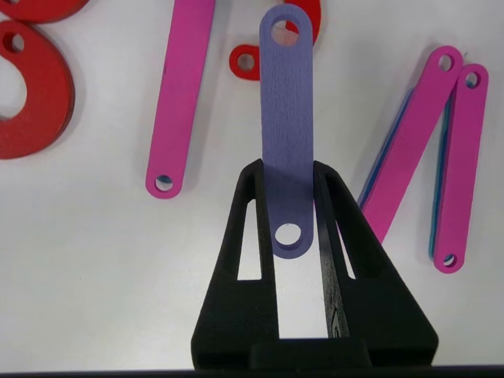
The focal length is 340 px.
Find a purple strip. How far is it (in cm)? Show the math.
Location: (286, 131)
Endpoints: (261, 131), (313, 131)
Size in pixels = 313 - 261 = 52 px
Actual size ≈ 1.8 cm
Distance from the camera = focal length × actual size / size in pixels = 340 × 1.8 / 52 = 11.8 cm
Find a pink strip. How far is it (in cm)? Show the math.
Location: (178, 100)
Endpoints: (159, 94), (197, 101)
Size in pixels = √((197 - 159)² + (101 - 94)²) = 39 px
Actual size ≈ 2.0 cm
Distance from the camera = focal length × actual size / size in pixels = 340 × 2.0 / 39 = 17.4 cm
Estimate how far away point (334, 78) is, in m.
0.196
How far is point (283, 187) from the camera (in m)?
0.125
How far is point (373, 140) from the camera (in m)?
0.206
